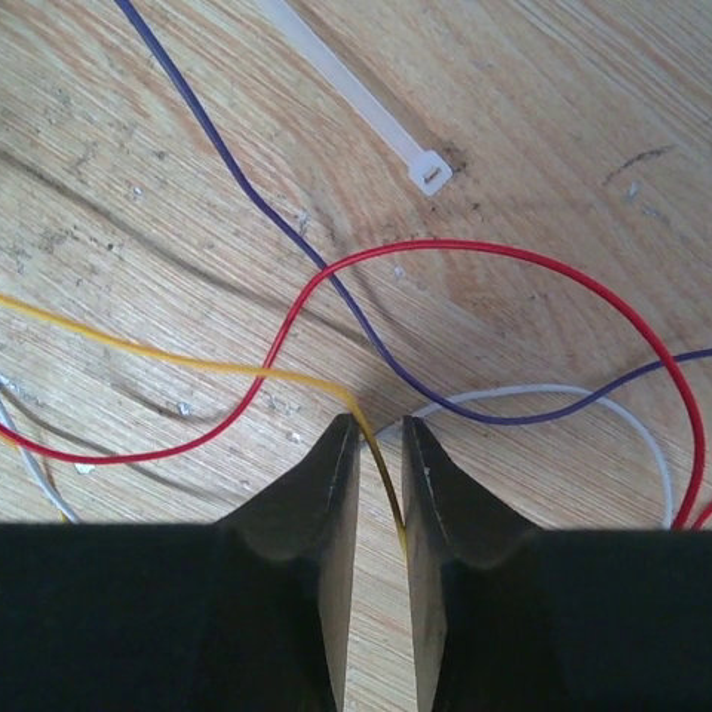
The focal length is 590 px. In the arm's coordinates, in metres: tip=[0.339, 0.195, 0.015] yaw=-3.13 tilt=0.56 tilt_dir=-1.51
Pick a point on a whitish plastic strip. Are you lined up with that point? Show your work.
Whitish plastic strip: at (429, 171)
Spot straight below the gripper: (377, 421)
Error right in the picture: about 0.013 m
Error up in the picture: about 0.063 m
Picture right, in the arm's axes = (cos(yaw), sin(yaw)) = (cos(-3.13), sin(-3.13)) = (-1.000, -0.012)
Picture up, in the arm's axes = (-sin(yaw), cos(yaw)) = (0.012, -1.000)
Move = error right * picture right + error up * picture up = 0.013 * (-1.000, -0.012) + 0.063 * (0.012, -1.000) = (-0.012, -0.063) m
Goal = tip + move = (0.339, 0.195) + (-0.012, -0.063) = (0.327, 0.132) m
Distance to move = sqrt((-0.012)^2 + (-0.063)^2) = 0.064 m
Lined up (within 0.02 m)? 0.064 >= 0.02, so no
